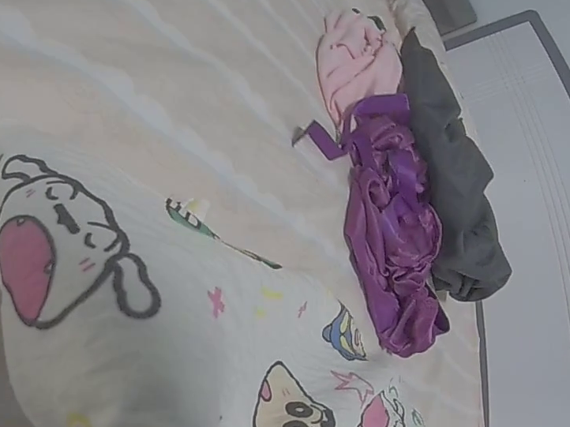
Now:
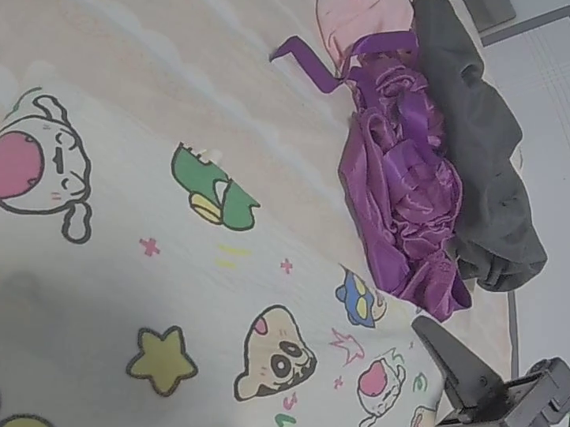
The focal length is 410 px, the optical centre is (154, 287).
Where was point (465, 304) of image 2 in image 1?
[444, 328]
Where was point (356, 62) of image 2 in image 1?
[354, 125]
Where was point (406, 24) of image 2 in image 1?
[396, 83]
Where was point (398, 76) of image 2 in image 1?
[389, 134]
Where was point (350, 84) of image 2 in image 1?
[351, 150]
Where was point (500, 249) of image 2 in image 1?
[472, 272]
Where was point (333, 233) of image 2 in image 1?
[343, 291]
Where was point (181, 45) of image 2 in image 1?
[234, 157]
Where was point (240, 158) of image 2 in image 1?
[280, 251]
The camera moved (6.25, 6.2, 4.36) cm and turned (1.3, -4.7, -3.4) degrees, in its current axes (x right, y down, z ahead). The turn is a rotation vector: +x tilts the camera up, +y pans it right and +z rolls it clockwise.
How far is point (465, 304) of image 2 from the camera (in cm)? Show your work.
In image 1: (444, 328)
Lens distortion: too large to triangulate
Depth ≈ 34.8 cm
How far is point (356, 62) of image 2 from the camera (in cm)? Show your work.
In image 1: (354, 125)
Lens distortion: too large to triangulate
Depth ≈ 34.2 cm
